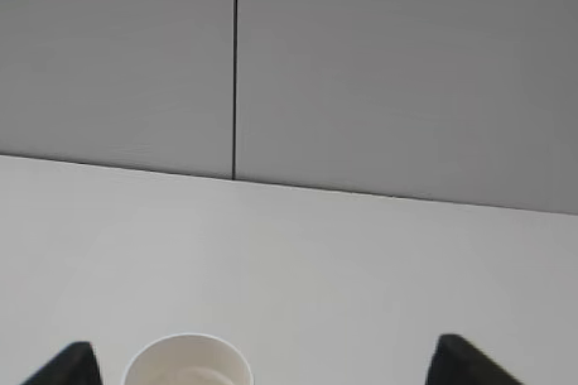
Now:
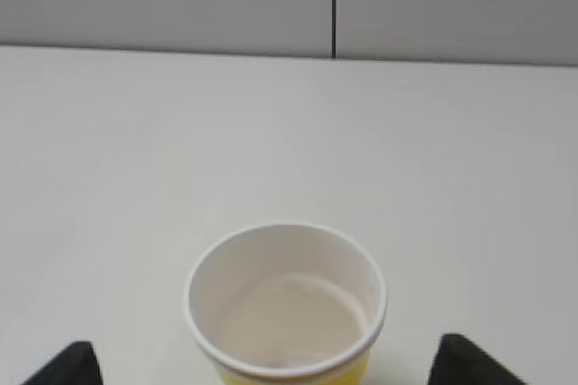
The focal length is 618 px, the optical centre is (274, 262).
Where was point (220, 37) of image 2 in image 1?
[142, 158]
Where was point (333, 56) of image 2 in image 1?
[233, 177]
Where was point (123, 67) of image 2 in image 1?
[59, 177]
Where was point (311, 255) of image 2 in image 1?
[207, 356]
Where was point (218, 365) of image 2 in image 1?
out of view
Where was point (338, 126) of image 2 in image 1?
[235, 240]
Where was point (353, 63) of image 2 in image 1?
[250, 185]
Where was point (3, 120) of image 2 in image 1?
out of view
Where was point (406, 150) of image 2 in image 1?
[285, 262]
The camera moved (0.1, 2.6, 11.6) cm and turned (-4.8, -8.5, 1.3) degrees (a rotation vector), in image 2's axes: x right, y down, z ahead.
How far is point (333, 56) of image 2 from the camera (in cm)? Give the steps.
Match in image 1: (233, 177)
Lens distortion: small
Without the rotation = (233, 177) rotated by (4.8, 8.5, -1.3) degrees = (322, 123)
Parallax in y = 123 - 56 = 67 px
Pixels from centre = 123 - 262 = -139 px
Depth = (focal length * move down - pixels from centre * move ahead) / parallax = (618 * 2.6 - (-139) * 11.6) / 67 = (1606.8 - (-1612.4)) / 67 = 3219.2 / 67 = 48.0 cm
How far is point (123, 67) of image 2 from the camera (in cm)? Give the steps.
Match in image 1: (59, 177)
Lens distortion: small
Without the rotation = (59, 177) rotated by (4.8, 8.5, -1.3) degrees = (153, 132)
Parallax in y = 132 - 67 = 65 px
Pixels from centre = 132 - 262 = -130 px
Depth = (focal length * move down - pixels from centre * move ahead) / parallax = (618 * 2.6 - (-130) * 11.6) / 65 = (1606.8 - (-1508)) / 65 = 3114.8 / 65 = 47.9 cm
